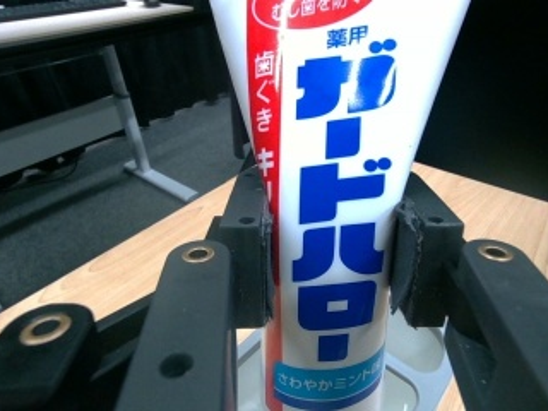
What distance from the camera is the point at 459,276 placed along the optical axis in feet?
0.245

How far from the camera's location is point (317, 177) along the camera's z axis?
0.280 ft

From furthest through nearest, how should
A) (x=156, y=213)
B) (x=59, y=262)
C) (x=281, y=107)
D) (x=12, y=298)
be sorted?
1. (x=156, y=213)
2. (x=59, y=262)
3. (x=12, y=298)
4. (x=281, y=107)

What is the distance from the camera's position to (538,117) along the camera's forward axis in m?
0.559

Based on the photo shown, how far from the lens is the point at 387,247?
3.59 inches

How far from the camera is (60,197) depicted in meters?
1.849

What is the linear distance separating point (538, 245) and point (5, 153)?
172.9cm

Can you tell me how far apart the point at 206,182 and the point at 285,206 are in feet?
6.353

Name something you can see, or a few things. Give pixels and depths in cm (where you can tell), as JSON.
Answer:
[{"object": "toothpaste tube", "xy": [334, 225], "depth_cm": 8.8}, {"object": "grey holder", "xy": [416, 370]}]

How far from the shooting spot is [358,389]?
4.10 inches

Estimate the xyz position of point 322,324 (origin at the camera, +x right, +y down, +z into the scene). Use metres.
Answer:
(0.013, 0.031, 0.097)

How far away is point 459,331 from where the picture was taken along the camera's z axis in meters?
0.075

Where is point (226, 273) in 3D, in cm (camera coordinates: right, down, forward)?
(-0.9, 1.3, 7.0)

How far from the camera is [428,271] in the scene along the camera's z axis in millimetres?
80

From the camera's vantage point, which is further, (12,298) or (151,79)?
(151,79)

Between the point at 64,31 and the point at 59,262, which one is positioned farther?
the point at 59,262

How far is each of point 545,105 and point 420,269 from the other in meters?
0.633

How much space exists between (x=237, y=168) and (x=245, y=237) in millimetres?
2032
